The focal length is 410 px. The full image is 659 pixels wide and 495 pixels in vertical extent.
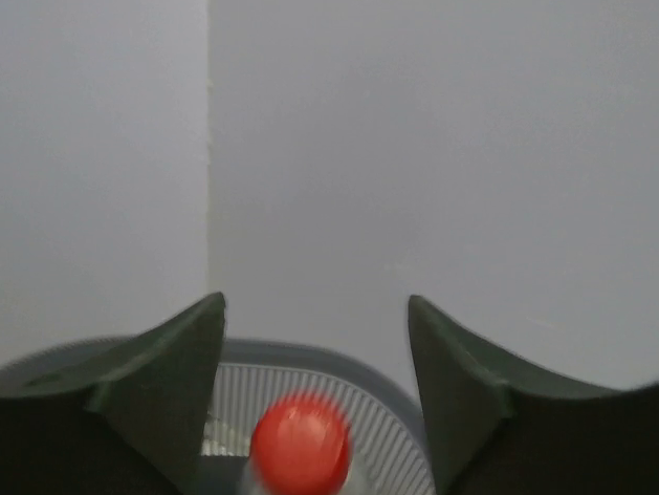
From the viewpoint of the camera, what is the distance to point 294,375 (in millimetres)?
262

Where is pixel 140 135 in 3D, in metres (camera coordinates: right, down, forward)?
(-0.154, -0.091, 0.335)

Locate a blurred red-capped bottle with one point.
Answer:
(301, 445)

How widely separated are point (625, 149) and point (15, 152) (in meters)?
0.375

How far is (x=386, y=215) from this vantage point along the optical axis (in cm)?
33.0

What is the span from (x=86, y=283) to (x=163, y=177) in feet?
0.364

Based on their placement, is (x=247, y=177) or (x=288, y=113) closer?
(x=288, y=113)

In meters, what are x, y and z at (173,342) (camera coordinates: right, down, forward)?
(-0.038, 0.023, 0.099)

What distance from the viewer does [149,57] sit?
31.5cm

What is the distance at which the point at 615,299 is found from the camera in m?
0.260

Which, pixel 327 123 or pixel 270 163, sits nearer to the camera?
pixel 327 123

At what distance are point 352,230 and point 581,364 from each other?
19.8cm

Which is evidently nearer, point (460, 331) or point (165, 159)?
point (460, 331)

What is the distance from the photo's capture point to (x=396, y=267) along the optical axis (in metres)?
0.340

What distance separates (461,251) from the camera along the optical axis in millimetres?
306

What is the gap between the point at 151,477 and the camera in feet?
0.285

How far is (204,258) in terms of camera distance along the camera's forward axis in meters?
0.458

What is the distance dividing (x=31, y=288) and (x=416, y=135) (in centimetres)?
30.6
